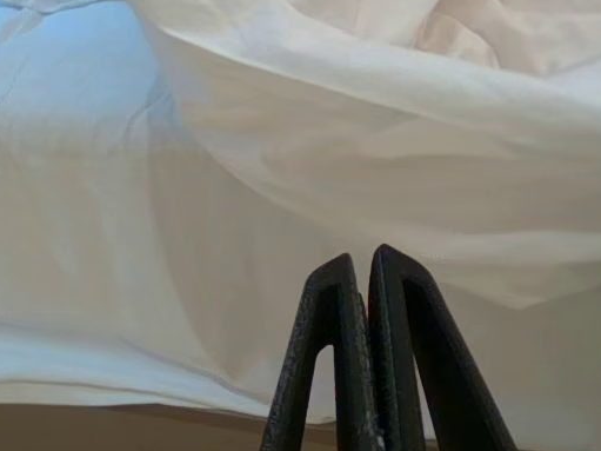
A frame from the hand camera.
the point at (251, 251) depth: 55 cm
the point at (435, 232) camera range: 33 cm
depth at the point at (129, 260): 58 cm
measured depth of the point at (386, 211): 33 cm
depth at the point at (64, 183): 57 cm
